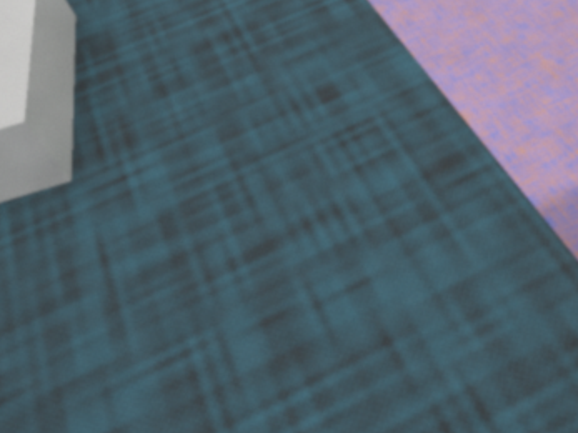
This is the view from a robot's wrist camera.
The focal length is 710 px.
> Is the separation between the spot at (199,305) and the camera under 97 millimetres? (yes/no)
No.
> Checking: how far is the spot at (42,109) from my camera right now?
252 millimetres.
> i need the depth for the spot at (62,410)
204 millimetres.
